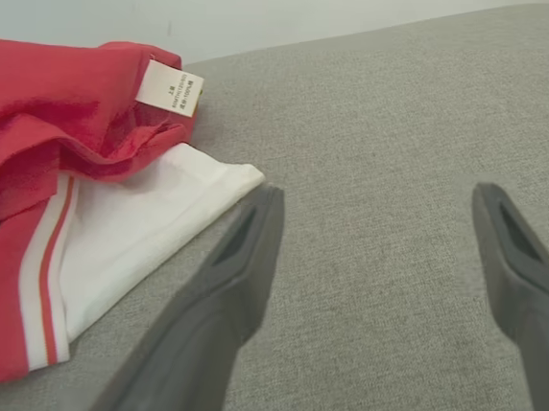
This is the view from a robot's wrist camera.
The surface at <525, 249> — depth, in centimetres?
8.3 cm
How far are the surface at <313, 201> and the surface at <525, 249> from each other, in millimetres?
186 mm
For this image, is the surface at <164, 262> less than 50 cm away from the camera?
yes
